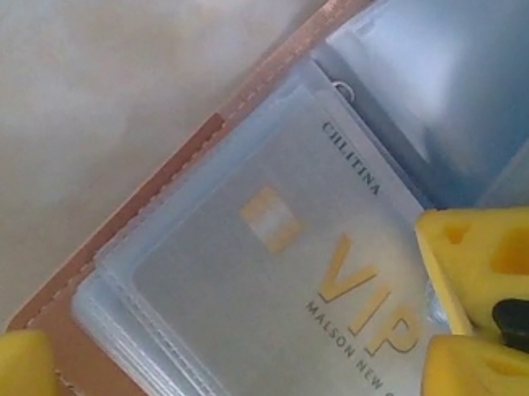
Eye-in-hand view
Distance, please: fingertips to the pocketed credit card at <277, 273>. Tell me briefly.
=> The separation between the fingertips and the pocketed credit card at <277, 273> measures 2.5 centimetres.
